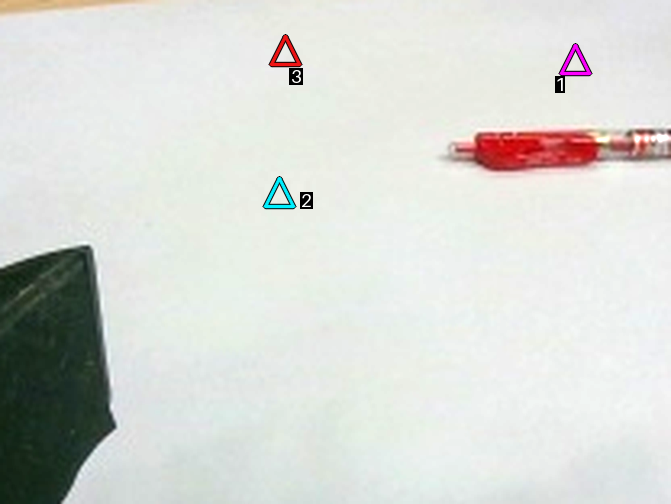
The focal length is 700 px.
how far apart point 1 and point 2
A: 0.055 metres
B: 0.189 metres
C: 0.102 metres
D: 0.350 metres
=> B
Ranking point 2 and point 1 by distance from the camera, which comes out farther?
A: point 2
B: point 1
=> B
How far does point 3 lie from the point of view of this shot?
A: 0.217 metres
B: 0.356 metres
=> B
